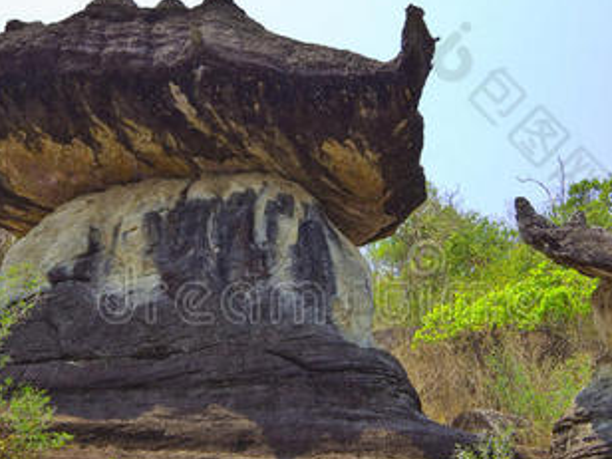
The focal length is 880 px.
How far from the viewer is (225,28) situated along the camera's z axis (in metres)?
11.5

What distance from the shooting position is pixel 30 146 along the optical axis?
11.9m

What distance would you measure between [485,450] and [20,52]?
25.1 feet

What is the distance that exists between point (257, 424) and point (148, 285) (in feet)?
8.25

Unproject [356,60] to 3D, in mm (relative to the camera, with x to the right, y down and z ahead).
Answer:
(625, -2068, 10963)

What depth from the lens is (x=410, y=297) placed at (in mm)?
23570

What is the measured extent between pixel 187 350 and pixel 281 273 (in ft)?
4.84

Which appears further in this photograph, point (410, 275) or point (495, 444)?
point (410, 275)

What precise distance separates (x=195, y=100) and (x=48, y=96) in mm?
1977

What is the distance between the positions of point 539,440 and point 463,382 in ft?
14.1

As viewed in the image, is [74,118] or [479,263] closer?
[74,118]

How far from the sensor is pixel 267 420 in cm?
914

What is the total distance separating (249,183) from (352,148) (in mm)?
1421

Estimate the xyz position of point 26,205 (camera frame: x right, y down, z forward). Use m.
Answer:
(-3.99, -0.33, 12.77)

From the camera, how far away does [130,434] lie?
9061 mm

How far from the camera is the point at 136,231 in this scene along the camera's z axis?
11236 mm

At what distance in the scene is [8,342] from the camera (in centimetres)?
1032

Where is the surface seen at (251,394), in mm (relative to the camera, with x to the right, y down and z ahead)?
(-592, 1786, 9486)

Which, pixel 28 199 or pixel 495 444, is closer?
pixel 495 444

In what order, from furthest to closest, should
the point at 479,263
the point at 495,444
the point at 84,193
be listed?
the point at 479,263 → the point at 84,193 → the point at 495,444

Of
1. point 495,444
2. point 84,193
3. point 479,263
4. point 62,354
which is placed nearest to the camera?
point 495,444

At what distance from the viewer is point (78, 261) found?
36.4ft

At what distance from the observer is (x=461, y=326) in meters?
17.3
